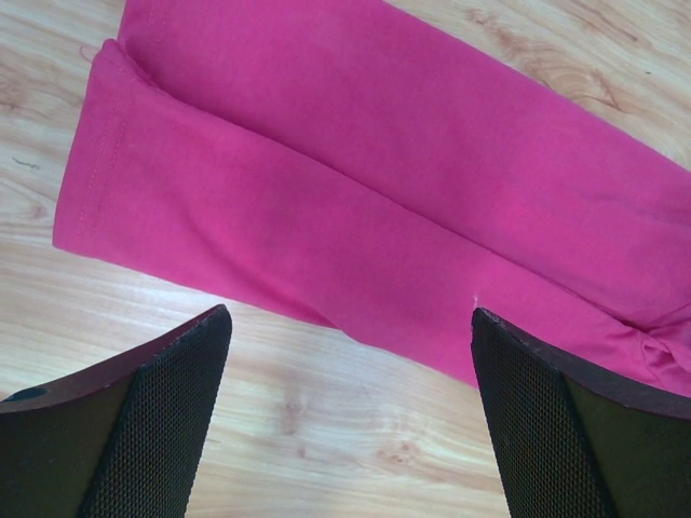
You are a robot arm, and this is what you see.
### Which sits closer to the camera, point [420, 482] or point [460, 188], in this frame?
Point [460, 188]

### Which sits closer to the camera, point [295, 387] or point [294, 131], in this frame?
Point [294, 131]

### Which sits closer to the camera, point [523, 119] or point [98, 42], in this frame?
Point [98, 42]

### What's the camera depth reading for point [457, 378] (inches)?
11.7 inches

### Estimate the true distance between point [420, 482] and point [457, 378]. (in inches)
3.8 inches

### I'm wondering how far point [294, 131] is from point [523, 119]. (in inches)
5.9 inches

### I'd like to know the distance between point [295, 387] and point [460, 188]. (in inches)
6.9 inches

